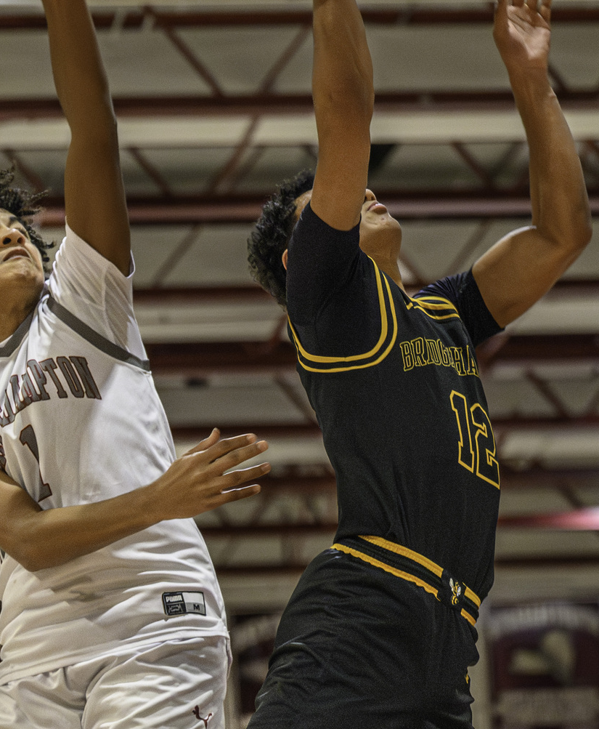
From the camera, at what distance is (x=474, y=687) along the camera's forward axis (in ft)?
66.5

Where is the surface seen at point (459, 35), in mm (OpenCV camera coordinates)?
(1117, -2297, 11922)

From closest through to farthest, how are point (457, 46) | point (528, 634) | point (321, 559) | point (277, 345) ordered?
point (321, 559), point (457, 46), point (277, 345), point (528, 634)

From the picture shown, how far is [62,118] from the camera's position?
36.4 ft

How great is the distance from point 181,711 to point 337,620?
1.45ft

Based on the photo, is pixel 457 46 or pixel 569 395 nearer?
pixel 457 46

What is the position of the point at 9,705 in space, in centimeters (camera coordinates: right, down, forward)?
(-68, 79, 391)

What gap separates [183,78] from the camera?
466 inches

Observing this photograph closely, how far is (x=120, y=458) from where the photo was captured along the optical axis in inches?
158

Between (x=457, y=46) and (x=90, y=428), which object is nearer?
(x=90, y=428)

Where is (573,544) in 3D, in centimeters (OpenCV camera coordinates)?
(353, 232, 2188)

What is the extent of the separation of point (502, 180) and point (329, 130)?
32.7 ft

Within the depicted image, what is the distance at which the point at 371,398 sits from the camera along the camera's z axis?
3.78 metres

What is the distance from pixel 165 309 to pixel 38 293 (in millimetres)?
9383

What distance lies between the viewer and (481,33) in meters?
11.9

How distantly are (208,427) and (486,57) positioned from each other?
6.14 metres

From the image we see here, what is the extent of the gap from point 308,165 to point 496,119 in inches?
86.4

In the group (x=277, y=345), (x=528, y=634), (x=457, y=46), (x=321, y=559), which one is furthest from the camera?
(x=528, y=634)

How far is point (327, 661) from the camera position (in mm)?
3610

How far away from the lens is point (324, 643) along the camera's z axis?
11.9 feet

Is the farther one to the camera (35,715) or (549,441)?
(549,441)

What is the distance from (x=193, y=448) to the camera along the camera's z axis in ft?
11.9

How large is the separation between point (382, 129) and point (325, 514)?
34.7 feet
